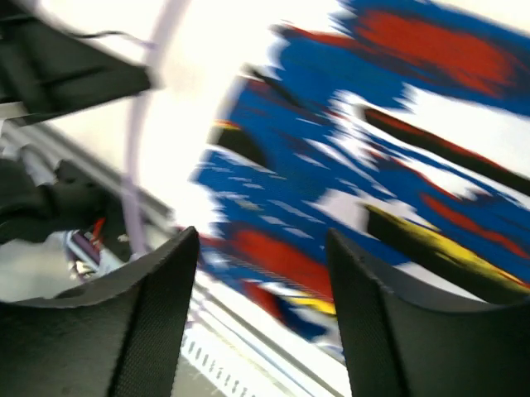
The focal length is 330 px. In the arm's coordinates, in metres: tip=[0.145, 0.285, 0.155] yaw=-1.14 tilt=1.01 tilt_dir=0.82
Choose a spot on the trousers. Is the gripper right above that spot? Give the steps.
Trousers: at (348, 182)
Going straight down, the gripper lands at: (338, 226)
Gap right in the picture ≈ 0.008 m
Gap up in the picture ≈ 0.032 m
Picture right, in the arm's axes = (cos(yaw), sin(yaw)) = (cos(-1.14), sin(-1.14)) = (0.418, -0.909)
Picture up, in the arm's axes = (-sin(yaw), cos(yaw)) = (0.909, 0.418)
Move = gap right × picture right + gap up × picture up = 0.008 × (0.418, -0.909) + 0.032 × (0.909, 0.418) = (0.032, 0.006) m
Target = tip + move = (0.145, 0.285) + (0.032, 0.006) = (0.177, 0.291) m
Distance to move = √(0.032² + 0.006²) = 0.033 m
Lined up (within 0.02 m)? 0.033 ≥ 0.02, so no
